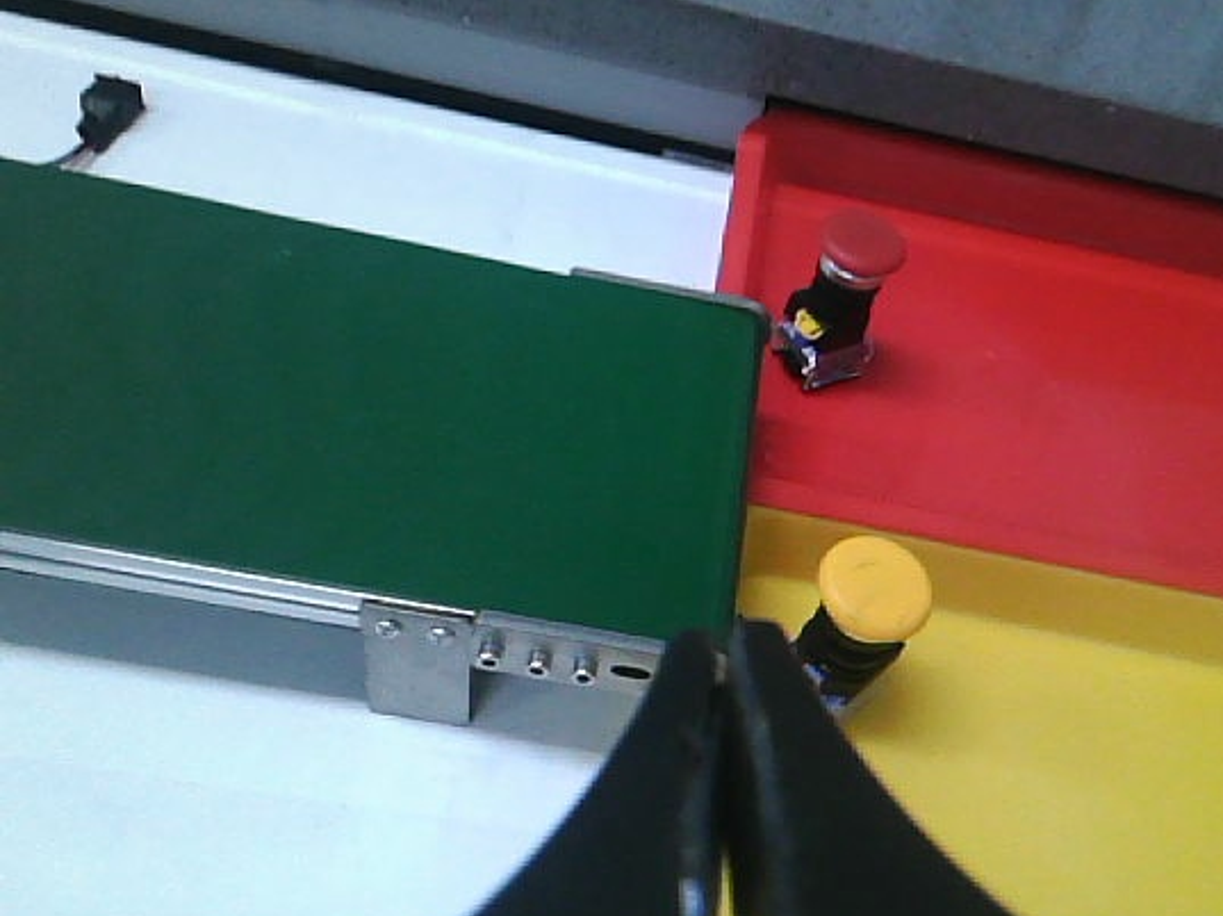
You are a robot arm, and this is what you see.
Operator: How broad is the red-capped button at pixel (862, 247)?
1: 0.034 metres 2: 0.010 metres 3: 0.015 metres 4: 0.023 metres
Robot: 1
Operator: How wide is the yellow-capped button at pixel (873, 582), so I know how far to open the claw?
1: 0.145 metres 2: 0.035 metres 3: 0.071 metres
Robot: 2
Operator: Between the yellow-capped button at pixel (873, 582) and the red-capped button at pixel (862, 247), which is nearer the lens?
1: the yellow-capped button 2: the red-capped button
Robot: 1
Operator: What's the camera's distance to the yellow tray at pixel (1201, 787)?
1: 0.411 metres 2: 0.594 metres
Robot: 1
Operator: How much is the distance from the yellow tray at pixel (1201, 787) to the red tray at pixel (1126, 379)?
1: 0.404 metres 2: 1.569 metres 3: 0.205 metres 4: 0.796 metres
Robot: 3
